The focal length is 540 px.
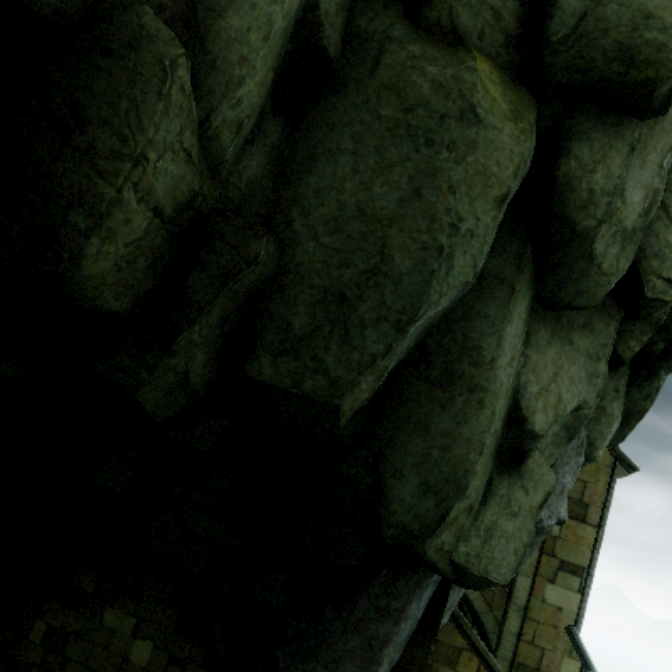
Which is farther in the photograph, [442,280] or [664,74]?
[664,74]

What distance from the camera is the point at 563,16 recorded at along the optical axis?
8.39m

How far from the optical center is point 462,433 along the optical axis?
8061 millimetres

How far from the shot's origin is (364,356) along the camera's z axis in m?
6.94

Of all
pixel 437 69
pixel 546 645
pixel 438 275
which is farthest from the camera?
pixel 546 645

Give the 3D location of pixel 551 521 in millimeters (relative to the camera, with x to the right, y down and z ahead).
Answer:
(4155, 3627, 10464)

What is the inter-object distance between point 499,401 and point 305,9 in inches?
227

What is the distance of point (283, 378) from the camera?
22.7 feet

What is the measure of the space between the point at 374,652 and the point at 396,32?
9.15 m

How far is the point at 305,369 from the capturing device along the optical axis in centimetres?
698

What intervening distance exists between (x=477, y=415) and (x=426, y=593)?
11.3ft

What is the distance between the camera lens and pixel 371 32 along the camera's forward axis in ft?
24.9

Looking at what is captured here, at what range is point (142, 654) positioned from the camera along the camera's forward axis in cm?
941

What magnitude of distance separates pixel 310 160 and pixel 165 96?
2728 mm

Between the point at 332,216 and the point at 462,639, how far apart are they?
427 inches

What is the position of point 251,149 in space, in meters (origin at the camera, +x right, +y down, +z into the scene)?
(-1.07, -2.29, 6.96)

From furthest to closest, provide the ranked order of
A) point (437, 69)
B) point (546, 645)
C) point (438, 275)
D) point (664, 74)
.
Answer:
1. point (546, 645)
2. point (664, 74)
3. point (437, 69)
4. point (438, 275)

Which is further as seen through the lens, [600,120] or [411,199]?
[600,120]

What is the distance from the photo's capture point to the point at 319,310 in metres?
7.20

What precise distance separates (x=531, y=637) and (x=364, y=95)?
16168mm

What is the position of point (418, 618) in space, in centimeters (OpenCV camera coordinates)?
(146, 503, 919)

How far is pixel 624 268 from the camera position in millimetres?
8868

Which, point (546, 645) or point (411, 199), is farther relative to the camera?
point (546, 645)
